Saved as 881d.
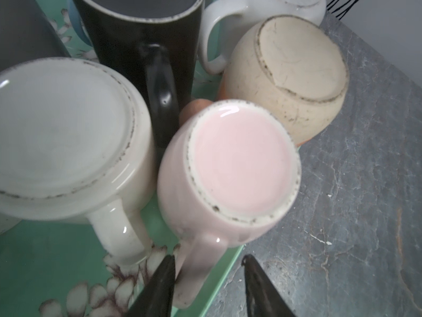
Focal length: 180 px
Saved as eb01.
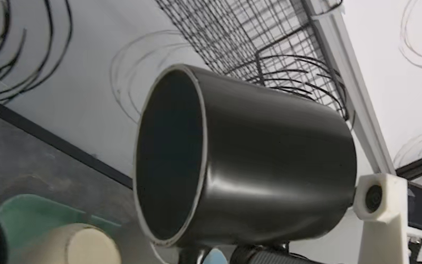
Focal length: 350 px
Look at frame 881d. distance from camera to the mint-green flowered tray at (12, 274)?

123 mm.

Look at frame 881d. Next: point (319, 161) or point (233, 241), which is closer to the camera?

Point (233, 241) is closer to the camera.

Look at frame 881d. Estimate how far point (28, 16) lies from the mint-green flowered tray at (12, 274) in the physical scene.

Around 167 mm.

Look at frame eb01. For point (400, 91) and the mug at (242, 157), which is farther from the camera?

Point (400, 91), it's more distant.

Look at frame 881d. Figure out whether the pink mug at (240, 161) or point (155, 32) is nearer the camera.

The pink mug at (240, 161) is closer.

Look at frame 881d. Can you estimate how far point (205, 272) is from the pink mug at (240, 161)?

~49 mm

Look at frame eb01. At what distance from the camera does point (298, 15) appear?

That's 443 mm.

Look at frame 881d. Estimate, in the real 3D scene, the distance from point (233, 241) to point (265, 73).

Just about 88 mm.

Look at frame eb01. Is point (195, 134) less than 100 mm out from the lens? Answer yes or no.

no

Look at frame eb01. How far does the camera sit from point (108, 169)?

Point (108, 169) sits about 656 mm away.

